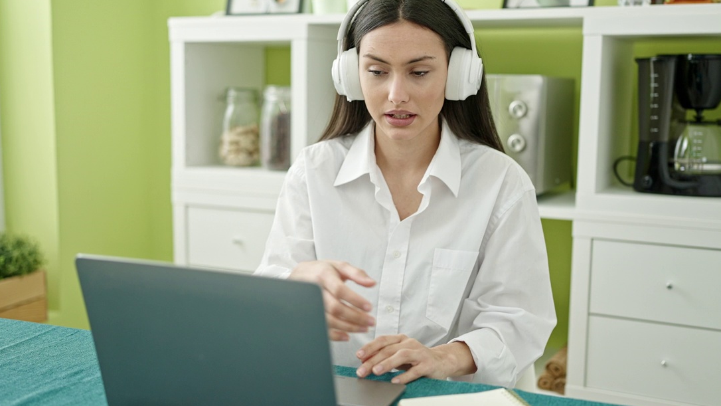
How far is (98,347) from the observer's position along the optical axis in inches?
37.2

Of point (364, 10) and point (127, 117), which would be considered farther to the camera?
point (127, 117)

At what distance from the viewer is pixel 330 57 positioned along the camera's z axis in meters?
2.56

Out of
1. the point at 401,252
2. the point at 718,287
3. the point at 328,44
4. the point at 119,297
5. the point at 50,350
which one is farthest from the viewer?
the point at 328,44

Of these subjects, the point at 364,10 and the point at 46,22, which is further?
the point at 46,22

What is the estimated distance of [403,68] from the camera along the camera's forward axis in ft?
4.67

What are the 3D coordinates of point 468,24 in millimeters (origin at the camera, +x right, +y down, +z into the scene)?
(194, -320, 1460)

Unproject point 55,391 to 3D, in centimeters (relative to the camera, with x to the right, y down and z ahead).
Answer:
(-40, 24, 106)

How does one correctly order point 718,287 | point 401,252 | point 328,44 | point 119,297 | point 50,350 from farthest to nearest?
1. point 328,44
2. point 718,287
3. point 401,252
4. point 50,350
5. point 119,297

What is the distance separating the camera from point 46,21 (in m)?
2.61

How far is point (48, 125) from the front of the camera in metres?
2.66

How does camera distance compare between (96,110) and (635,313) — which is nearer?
(635,313)

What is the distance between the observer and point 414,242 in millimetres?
1483

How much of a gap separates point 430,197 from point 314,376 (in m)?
0.72

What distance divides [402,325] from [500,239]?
0.24 metres

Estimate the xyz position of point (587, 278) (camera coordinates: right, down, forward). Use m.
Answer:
(0.59, 0.20, 2.12)

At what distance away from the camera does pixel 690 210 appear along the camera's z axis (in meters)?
2.02

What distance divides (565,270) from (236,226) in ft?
3.46

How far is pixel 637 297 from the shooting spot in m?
2.08

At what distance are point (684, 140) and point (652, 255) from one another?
31 cm

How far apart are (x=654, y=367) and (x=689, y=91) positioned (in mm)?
713

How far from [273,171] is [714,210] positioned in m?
1.31

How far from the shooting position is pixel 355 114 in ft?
5.36
